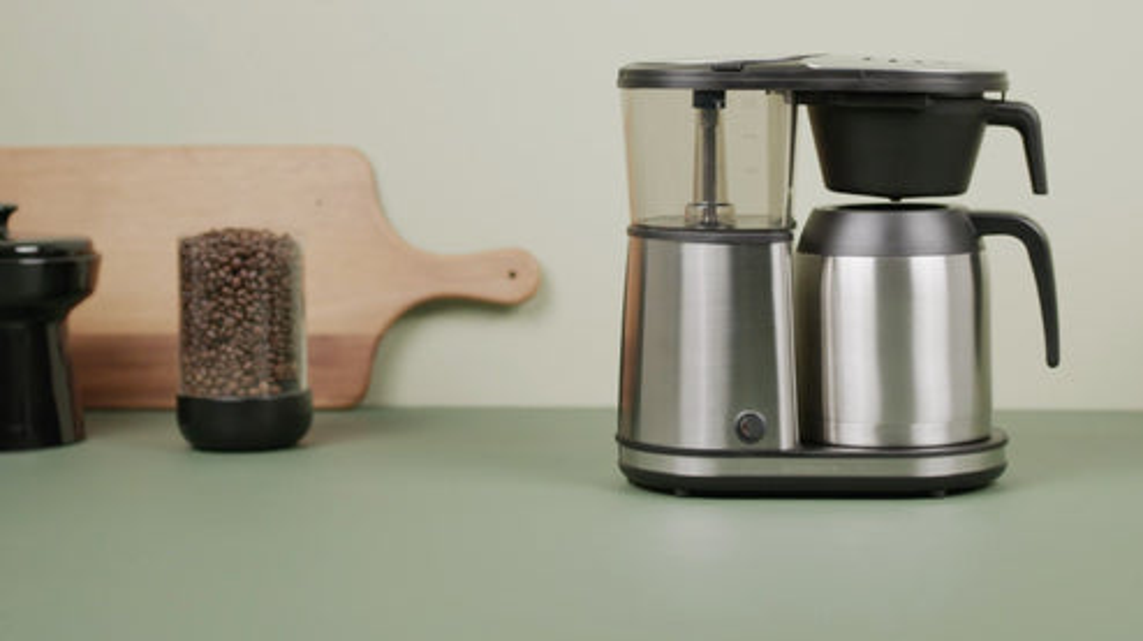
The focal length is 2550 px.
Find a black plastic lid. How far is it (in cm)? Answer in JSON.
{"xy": [813, 77], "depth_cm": 179.0}
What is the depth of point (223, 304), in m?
1.979
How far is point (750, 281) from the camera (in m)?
1.789
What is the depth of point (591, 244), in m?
2.213
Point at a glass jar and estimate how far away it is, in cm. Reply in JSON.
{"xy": [241, 341], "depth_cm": 197.3}
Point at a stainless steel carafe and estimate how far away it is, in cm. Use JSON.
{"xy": [901, 322], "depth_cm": 178.8}
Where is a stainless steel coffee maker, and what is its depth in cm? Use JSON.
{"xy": [822, 306], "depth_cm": 180.5}
